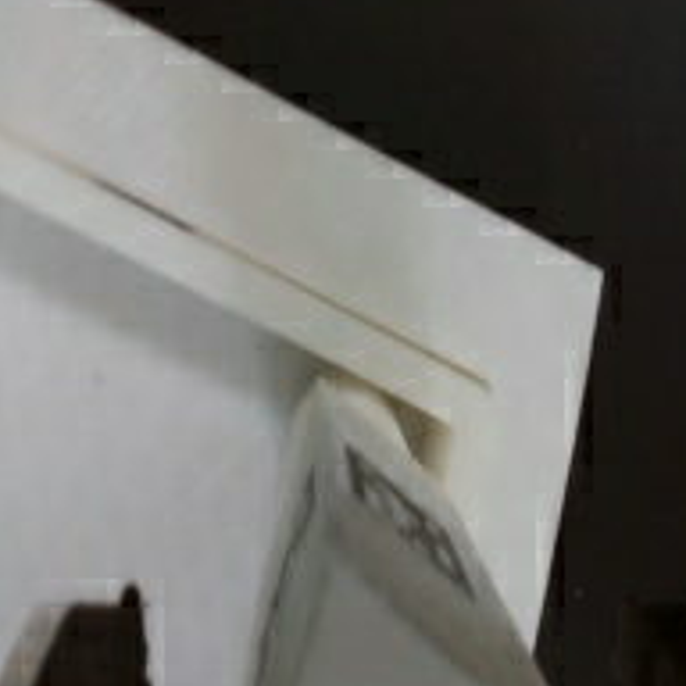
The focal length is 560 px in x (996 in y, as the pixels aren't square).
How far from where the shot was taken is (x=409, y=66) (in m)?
0.148

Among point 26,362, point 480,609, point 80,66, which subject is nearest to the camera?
point 480,609

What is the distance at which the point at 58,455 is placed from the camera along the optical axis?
0.485 ft

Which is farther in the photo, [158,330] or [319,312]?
[158,330]

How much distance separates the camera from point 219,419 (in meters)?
0.149

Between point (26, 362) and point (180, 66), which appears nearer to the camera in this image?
point (180, 66)

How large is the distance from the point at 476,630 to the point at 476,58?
10.2 cm

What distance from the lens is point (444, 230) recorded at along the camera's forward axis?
0.405ft

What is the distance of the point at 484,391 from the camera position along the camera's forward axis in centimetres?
12.6

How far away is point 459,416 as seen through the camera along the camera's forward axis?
0.126 metres

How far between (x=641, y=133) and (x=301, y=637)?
0.136m

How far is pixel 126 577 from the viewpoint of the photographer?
15.1cm

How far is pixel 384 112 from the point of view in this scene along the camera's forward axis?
149 mm

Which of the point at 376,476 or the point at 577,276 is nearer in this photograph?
the point at 376,476

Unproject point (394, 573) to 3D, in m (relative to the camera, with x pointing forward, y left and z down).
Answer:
(0.064, -0.006, 0.015)

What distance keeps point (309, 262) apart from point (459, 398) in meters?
0.037

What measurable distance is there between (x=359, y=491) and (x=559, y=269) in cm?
6.8

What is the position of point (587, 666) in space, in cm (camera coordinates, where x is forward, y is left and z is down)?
(16.2, -7.0, 5.2)

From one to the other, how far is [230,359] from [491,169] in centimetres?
7.5

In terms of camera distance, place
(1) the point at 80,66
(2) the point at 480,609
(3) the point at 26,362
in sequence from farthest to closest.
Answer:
(3) the point at 26,362 → (1) the point at 80,66 → (2) the point at 480,609

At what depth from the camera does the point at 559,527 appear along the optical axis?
159 mm

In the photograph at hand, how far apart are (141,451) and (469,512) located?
8.5 centimetres

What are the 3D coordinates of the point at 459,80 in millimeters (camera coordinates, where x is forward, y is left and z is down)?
(149, -31, -39)
